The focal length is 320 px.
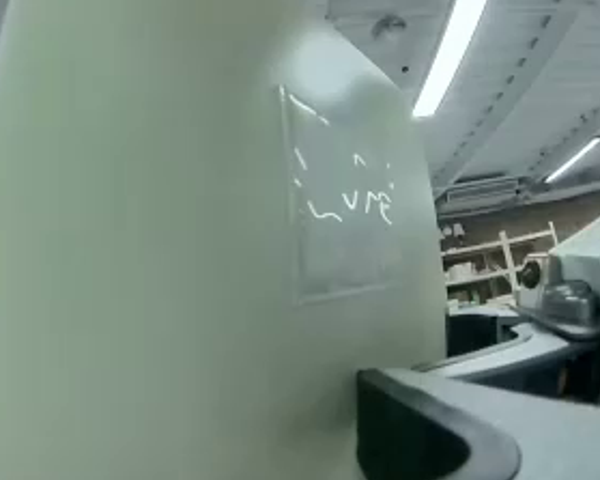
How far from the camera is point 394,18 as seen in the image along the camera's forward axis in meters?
1.623

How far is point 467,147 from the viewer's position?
432.4 centimetres

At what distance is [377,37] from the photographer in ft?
5.518

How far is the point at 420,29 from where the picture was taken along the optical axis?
7.179ft

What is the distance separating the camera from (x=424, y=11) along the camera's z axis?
2031mm

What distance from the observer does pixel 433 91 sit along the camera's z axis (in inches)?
87.45

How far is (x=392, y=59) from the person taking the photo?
2449 millimetres

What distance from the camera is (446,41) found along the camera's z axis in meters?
1.756
